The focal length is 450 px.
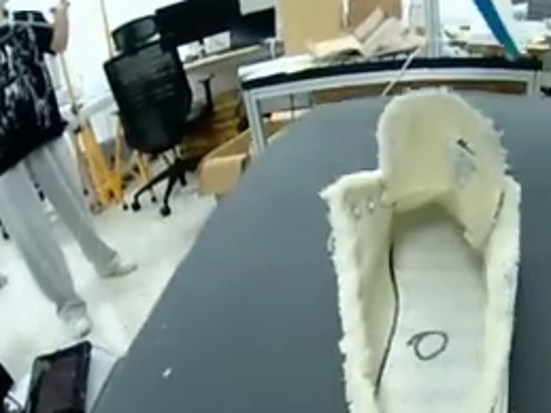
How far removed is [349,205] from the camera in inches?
8.99

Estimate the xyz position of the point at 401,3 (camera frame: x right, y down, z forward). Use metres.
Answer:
(0.407, -0.843, 1.643)

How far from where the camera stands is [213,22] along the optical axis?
316.6cm

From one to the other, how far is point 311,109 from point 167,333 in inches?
22.00

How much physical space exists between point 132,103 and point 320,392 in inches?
97.87

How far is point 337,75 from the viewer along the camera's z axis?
1.425 m

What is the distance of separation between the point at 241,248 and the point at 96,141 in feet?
10.274

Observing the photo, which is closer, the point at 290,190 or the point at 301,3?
the point at 290,190

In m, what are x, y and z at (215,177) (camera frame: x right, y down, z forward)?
(-0.281, -0.142, 2.080)

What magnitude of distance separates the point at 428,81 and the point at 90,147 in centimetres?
249.2

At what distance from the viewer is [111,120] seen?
10.754 ft

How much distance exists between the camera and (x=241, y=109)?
9.849 ft

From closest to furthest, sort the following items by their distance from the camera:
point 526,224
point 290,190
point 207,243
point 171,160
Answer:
point 526,224, point 207,243, point 290,190, point 171,160

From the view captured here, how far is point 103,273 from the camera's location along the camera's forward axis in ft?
7.022

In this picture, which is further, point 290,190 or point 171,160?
point 171,160

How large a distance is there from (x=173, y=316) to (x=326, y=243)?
14.1 centimetres

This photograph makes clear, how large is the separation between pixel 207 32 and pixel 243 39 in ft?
0.918

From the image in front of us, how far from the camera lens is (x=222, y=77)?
2.987 meters

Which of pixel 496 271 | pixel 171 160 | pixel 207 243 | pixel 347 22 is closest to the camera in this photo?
pixel 496 271

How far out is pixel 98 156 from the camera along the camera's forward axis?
3.116 meters

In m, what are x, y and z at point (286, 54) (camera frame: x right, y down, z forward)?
(-0.003, -0.632, 1.805)

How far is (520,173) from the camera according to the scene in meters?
0.427

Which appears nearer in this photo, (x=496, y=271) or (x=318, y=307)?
(x=496, y=271)
